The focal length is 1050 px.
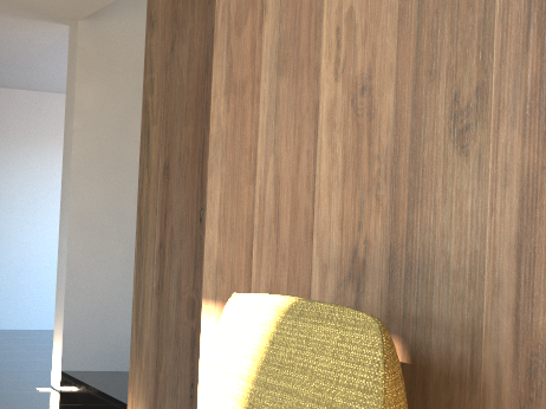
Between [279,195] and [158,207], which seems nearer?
[279,195]

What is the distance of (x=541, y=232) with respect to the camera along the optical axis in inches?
68.0

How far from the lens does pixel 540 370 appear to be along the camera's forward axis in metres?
1.71

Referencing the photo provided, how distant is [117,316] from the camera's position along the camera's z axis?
25.0 feet

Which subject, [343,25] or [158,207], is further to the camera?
[158,207]

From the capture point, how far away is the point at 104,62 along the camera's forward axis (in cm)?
760

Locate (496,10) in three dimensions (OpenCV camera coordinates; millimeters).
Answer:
(386, -337, 1853)

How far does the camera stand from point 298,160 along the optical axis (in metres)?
2.44

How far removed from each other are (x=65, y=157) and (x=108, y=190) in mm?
410

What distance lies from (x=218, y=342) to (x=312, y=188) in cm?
44

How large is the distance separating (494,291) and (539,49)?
0.41m

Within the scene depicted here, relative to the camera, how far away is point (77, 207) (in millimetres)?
7515

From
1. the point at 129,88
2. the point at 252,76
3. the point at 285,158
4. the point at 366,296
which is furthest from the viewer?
the point at 129,88

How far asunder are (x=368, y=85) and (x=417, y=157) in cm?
24

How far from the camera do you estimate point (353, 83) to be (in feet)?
7.38

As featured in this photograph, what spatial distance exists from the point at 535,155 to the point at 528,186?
0.17 ft

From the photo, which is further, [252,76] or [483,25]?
[252,76]

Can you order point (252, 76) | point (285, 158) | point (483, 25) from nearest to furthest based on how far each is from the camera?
point (483, 25) < point (285, 158) < point (252, 76)

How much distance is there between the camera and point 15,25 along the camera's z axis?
7781 millimetres

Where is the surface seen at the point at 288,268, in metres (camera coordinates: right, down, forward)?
(0.04, 0.15, 2.46)

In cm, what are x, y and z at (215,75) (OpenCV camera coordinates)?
(-16, -36, 288)

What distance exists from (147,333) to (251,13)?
3.03 metres

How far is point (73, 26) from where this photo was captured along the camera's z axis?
25.0 ft
